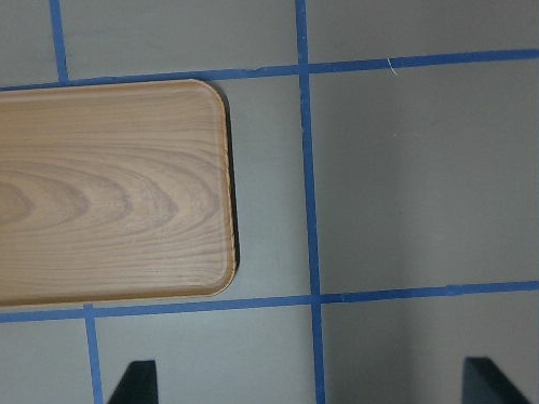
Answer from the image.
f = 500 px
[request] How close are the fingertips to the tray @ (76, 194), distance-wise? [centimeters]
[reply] about 42 centimetres
